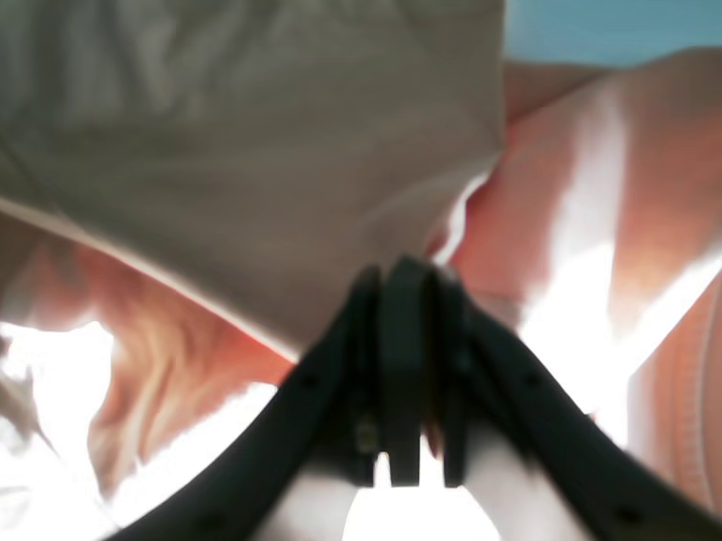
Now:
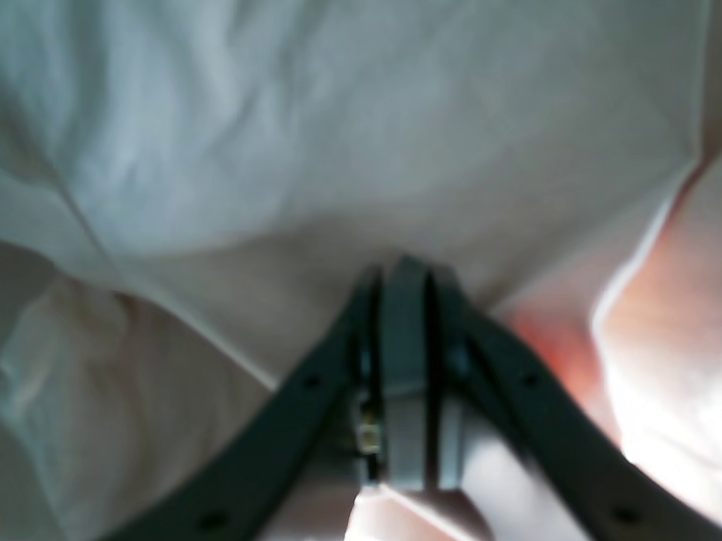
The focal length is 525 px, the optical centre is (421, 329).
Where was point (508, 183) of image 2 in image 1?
[523, 173]
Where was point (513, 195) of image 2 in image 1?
[525, 182]
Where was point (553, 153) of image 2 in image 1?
[553, 158]
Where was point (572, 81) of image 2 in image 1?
[570, 113]
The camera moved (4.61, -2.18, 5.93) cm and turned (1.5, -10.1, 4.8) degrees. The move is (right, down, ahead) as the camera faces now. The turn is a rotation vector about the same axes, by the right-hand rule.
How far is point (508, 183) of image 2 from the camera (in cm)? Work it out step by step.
Match in image 1: (523, 173)
Lens distortion: small
With the camera's turn undone = (523, 173) rotated by (-1.5, 10.1, -4.8) degrees = (608, 168)
Parallax in x = 608 - 508 = 100 px
Pixels from centre = 608 - 421 = 187 px
Depth = (focal length * move right - pixels from centre * move ahead) / parallax = (525 * 4.61 - 187 * 5.93) / 100 = (2420.25 - 1108.91) / 100 = 1311.34 / 100 = 13.1 cm
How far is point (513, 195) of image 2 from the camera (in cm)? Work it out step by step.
Match in image 1: (525, 182)
Lens distortion: small
With the camera's turn undone = (525, 182) rotated by (-1.5, 10.1, -4.8) degrees = (611, 177)
Parallax in x = 611 - 513 = 98 px
Pixels from centre = 611 - 421 = 190 px
Depth = (focal length * move right - pixels from centre * move ahead) / parallax = (525 * 4.61 - 190 * 5.93) / 98 = (2420.25 - 1126.7) / 98 = 1293.55 / 98 = 13.2 cm
